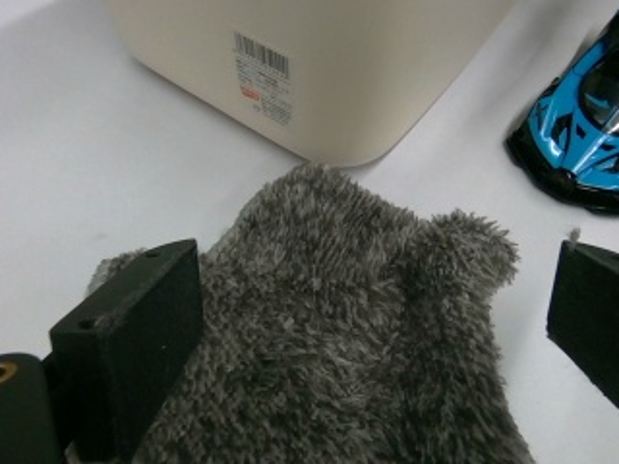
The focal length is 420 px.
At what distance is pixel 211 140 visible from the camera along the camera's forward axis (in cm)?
21.5

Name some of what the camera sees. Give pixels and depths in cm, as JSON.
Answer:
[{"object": "barcode label", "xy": [262, 74], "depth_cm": 16.7}, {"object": "mitten", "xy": [345, 327], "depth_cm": 13.9}]

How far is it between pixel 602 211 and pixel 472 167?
65 mm

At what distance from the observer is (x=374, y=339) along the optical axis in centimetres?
14.0

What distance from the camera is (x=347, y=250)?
165 millimetres

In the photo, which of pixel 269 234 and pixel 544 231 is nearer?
pixel 269 234

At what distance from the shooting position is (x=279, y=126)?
7.42 inches

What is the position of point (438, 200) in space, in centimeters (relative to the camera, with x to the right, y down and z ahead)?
(6.2, -1.5, 19.8)

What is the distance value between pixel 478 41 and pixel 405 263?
0.164 metres

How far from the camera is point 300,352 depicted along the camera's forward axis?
0.124 m

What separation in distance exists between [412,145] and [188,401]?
0.527 ft

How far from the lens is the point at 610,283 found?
0.077m

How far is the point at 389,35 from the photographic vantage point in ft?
0.437

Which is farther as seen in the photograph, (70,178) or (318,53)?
(70,178)

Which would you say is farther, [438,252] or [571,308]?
[438,252]

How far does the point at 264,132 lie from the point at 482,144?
11.4 cm

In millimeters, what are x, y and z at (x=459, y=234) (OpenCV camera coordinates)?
(48, 1, 130)

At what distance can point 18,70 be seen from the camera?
242 millimetres
